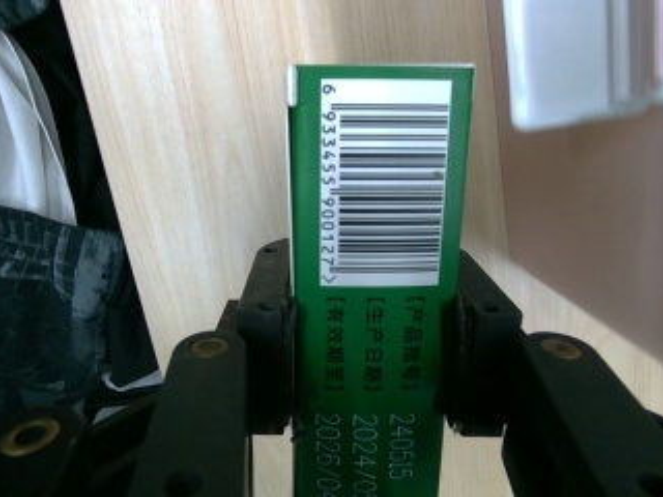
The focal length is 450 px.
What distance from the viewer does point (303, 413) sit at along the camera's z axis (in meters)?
0.086

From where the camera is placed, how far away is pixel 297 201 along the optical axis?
76mm

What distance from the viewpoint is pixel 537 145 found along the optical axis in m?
0.184

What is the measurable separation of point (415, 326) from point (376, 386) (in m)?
0.014

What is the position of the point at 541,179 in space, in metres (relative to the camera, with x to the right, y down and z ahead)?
(0.086, -0.028, 0.185)

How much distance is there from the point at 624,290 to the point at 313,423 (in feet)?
0.364

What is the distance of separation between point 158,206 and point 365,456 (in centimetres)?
17.9

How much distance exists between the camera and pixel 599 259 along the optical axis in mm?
153

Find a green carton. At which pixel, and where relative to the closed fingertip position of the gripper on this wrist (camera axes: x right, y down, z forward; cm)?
[382,257], offset (0.3, -0.5, -3.3)

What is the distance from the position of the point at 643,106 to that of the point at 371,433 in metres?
0.103

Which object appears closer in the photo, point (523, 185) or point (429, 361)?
point (429, 361)

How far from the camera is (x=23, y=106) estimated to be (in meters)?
0.264

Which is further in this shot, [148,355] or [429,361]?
[148,355]

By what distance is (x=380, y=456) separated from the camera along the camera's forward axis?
0.292 ft

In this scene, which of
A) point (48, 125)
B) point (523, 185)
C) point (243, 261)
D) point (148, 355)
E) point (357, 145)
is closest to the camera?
point (357, 145)

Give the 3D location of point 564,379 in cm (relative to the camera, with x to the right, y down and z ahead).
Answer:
(3.4, 1.9, 6.6)

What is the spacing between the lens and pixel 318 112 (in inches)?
2.83

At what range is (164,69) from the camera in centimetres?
21.2
